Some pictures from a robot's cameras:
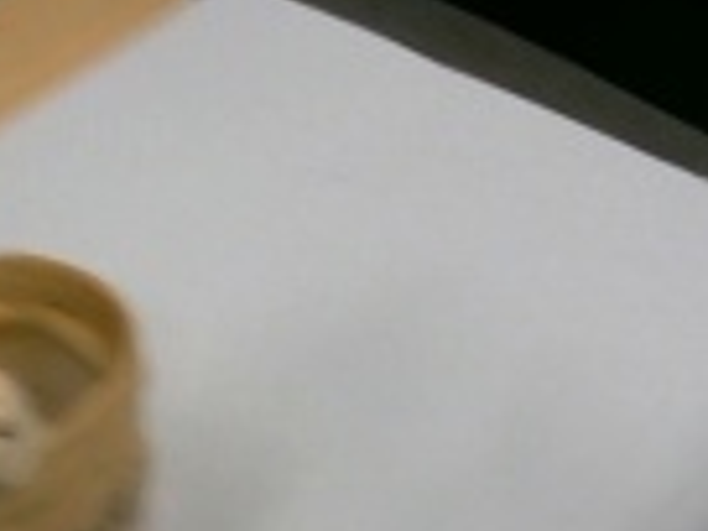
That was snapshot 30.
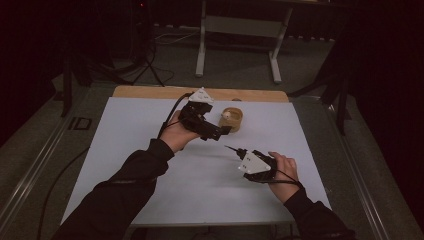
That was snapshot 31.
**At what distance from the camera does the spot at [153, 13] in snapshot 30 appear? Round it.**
Roughly 23 in.

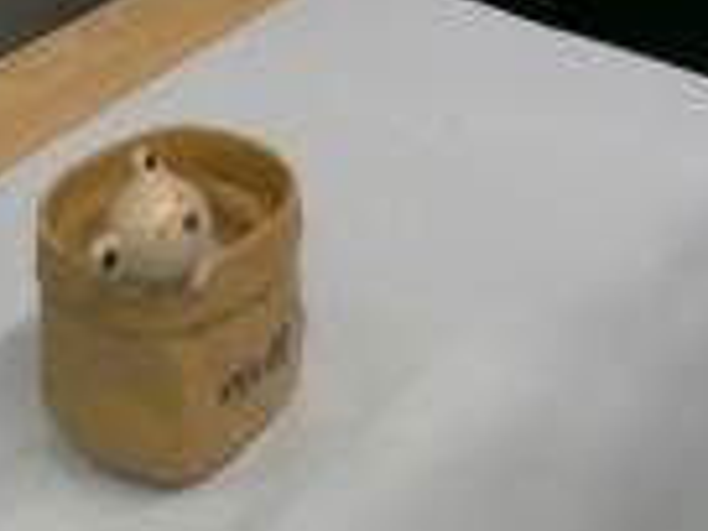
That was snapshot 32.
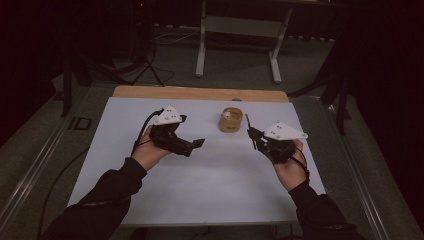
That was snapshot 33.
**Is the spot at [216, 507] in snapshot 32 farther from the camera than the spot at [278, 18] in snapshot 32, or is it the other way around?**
The spot at [278, 18] in snapshot 32 is further.

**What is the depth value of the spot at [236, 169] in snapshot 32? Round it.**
The camera is 14 in from the spot at [236, 169] in snapshot 32.

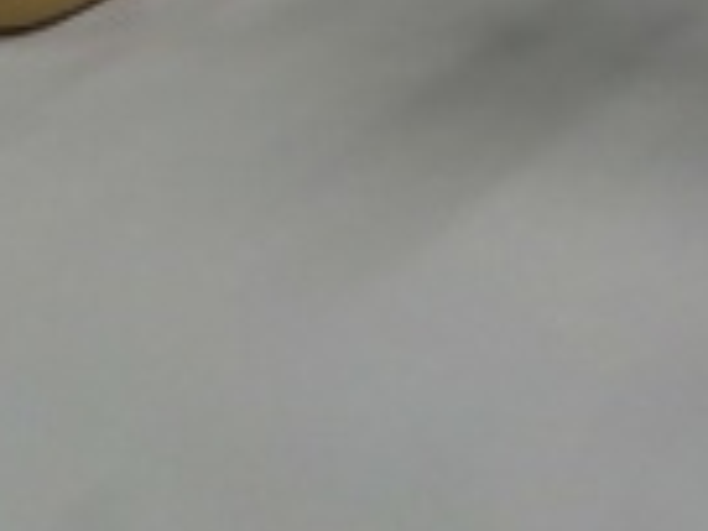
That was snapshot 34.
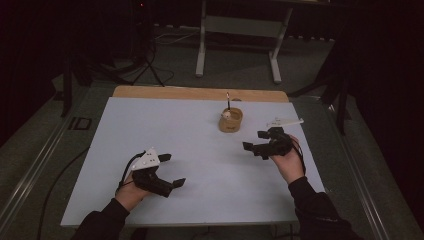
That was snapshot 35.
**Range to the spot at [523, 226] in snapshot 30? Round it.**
It's 18 in away.

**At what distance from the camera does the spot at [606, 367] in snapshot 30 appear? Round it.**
Roughly 16 in from the viewpoint.

